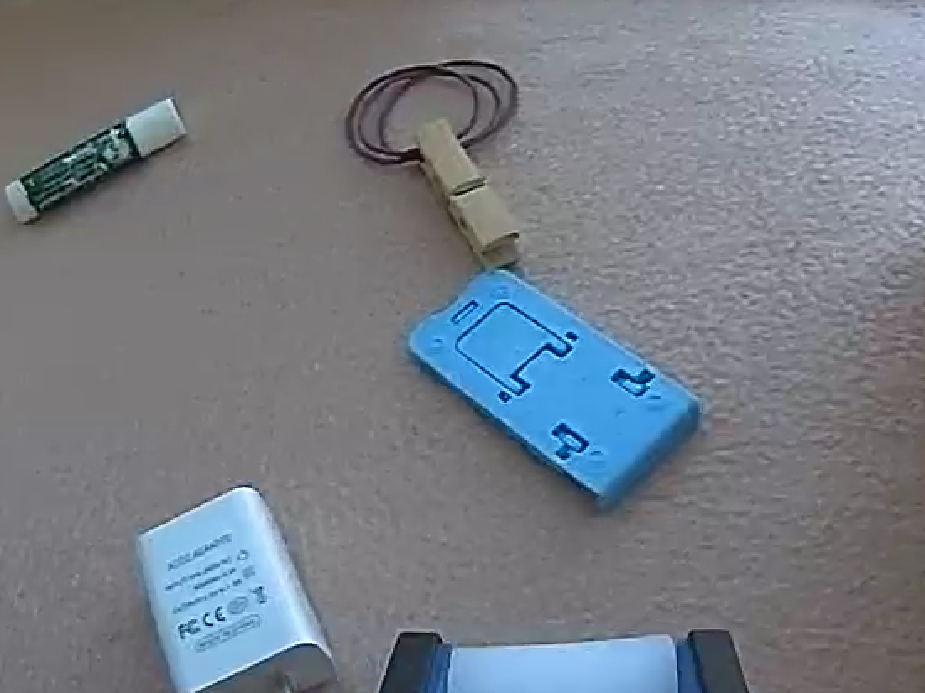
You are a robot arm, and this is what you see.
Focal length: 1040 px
Which direction in the image, down or up, should the glue stick seen at [94, 160] be moved toward the blue phone stand seen at [551, 383]?
a: up b: down
b: down

Robot gripper fingers open to 7 centimetres: is the blue phone stand seen at [551, 383] narrow enough to fit between them?
a: Yes b: No
a: Yes

If the glue stick seen at [94, 160] is the reference, is the white charger seen at [232, 618] closer to the camera or farther away?
a: closer b: farther
a: closer

Moving the clothespin seen at [467, 193] horizontally to reach the white charger seen at [232, 618]: right or left?
a: right b: left
b: left

The clothespin seen at [467, 193]: which way does the glue stick seen at [94, 160] have to move to get there, right or left?
a: left b: right
b: right

For the blue phone stand seen at [551, 383] to end up at the glue stick seen at [94, 160], does it shift right or left?
a: left b: right
a: left

Looking at the frame, which way is the blue phone stand seen at [551, 383] from the white charger seen at [232, 618], up or down?
a: down b: up
b: up

